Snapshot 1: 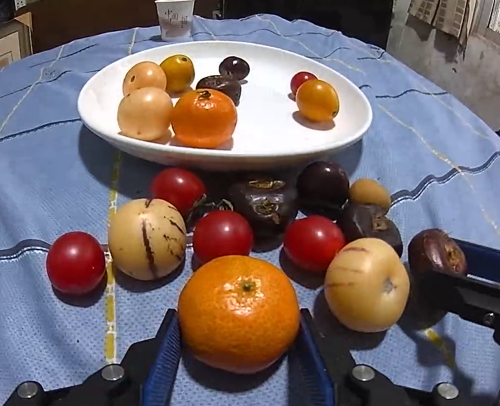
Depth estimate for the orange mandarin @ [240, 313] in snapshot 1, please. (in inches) 3.7
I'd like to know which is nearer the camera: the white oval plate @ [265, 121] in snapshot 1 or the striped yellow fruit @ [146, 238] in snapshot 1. striped yellow fruit
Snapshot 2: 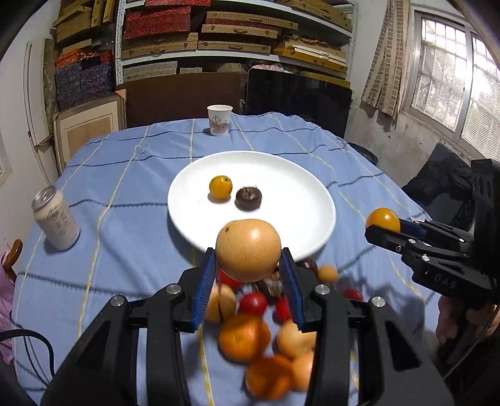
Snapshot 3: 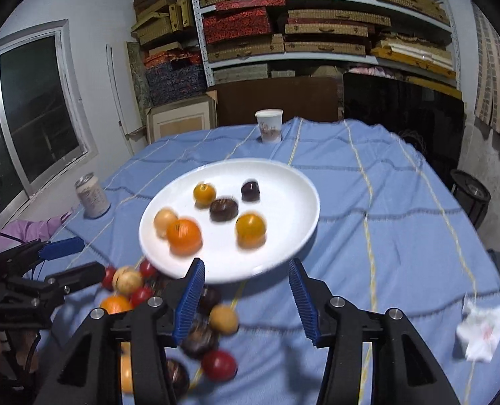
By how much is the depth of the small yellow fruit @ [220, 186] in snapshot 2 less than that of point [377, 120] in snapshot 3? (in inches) 29.5
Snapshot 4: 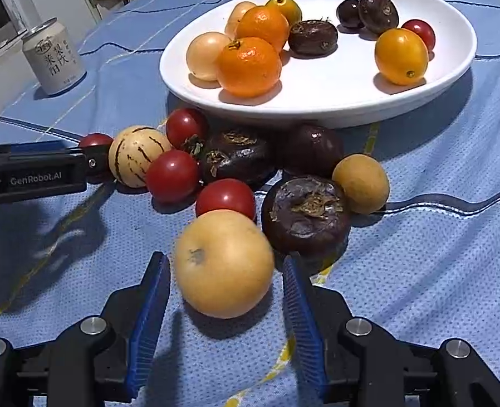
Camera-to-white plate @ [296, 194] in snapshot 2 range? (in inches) 13.3
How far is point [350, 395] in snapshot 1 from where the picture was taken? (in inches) 2.5
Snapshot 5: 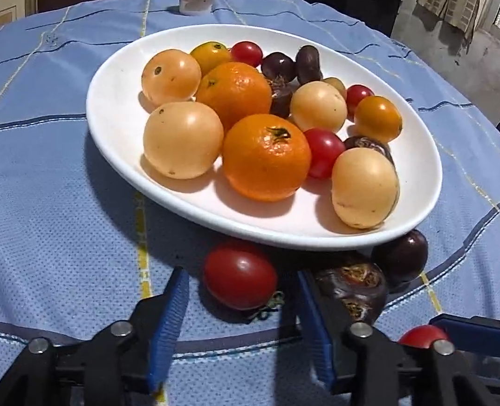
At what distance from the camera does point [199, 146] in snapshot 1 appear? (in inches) 7.6
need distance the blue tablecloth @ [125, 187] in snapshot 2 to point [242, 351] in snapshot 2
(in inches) 13.5
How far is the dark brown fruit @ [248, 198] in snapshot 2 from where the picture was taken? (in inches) 11.3
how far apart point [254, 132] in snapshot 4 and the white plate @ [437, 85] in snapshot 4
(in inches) 4.2
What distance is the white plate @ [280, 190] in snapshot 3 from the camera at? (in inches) 12.9
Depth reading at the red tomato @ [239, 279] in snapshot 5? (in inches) 4.2
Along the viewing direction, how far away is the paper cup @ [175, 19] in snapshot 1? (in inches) 17.4
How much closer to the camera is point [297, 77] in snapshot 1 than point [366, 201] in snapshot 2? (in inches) 3.1
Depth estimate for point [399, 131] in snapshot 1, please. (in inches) 11.3
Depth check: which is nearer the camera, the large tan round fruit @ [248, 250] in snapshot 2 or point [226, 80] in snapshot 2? large tan round fruit @ [248, 250] in snapshot 2
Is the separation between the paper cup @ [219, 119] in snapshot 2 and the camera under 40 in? yep
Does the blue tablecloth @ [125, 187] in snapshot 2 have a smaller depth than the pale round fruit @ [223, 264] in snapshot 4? nope
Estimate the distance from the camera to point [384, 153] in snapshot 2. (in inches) 50.6
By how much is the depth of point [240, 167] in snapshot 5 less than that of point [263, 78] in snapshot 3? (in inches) 43.2
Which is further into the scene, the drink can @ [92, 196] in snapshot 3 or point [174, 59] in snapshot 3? point [174, 59] in snapshot 3
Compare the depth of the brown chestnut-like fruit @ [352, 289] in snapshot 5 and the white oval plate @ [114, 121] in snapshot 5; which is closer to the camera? brown chestnut-like fruit
